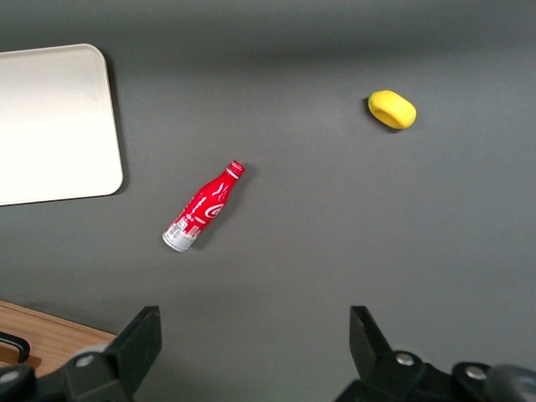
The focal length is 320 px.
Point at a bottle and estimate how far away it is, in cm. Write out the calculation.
Position in the image: (207, 203)
Endpoints: (171, 246), (240, 164)
Apparent size = √((240 - 171)² + (246 - 164)²) = 107 px
Physical size ≈ 18.3 cm
Depth = focal length · physical size / apparent size = 320 · 18.3 / 107 = 54.7 cm
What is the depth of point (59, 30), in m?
0.577
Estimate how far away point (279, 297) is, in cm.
62.1
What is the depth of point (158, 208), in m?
0.607
